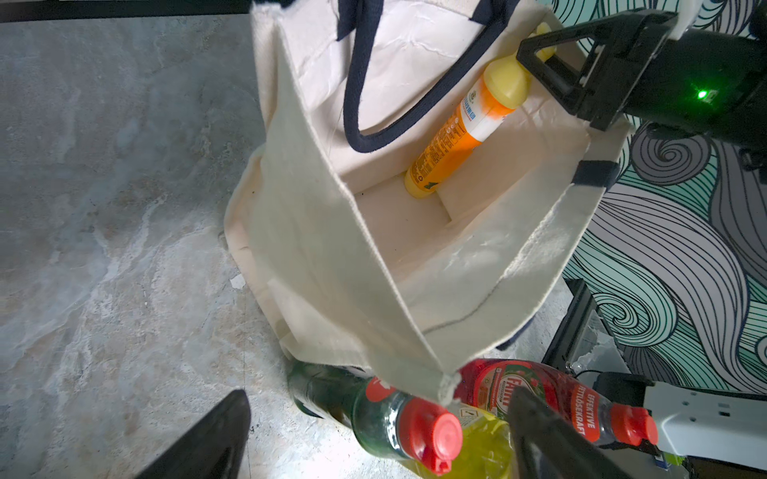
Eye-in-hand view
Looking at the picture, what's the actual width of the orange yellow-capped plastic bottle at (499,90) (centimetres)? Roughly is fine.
Approximately 5 cm.
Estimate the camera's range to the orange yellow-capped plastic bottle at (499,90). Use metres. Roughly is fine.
Approximately 0.28 m.
